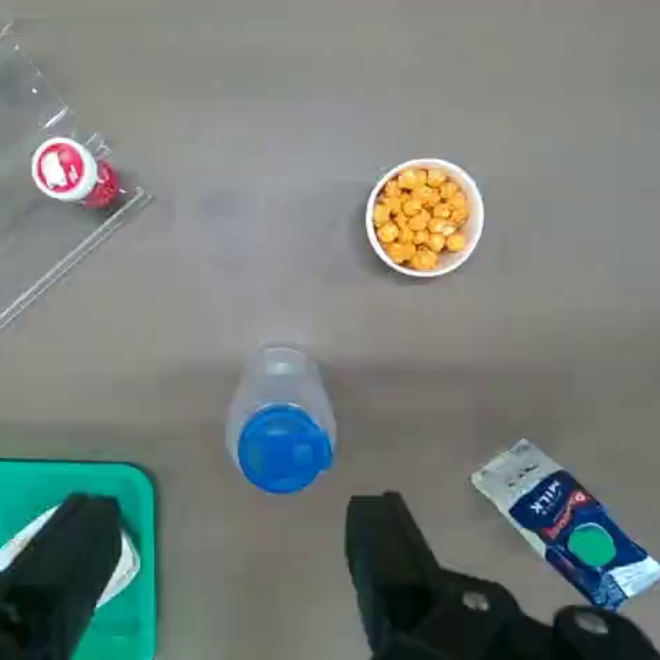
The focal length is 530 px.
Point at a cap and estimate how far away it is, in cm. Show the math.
Position in the image: (283, 447)
Edges: (250, 419), (312, 481)
Apparent span = sqrt((312 - 250)^2 + (481 - 419)^2) = 88 px
True span ≈ 6.3 cm
Depth = focal length * true span / apparent span = 530 * 6.3 / 88 = 37.9 cm
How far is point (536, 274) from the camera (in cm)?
60.1
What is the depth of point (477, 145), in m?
0.583
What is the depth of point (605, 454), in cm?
62.9
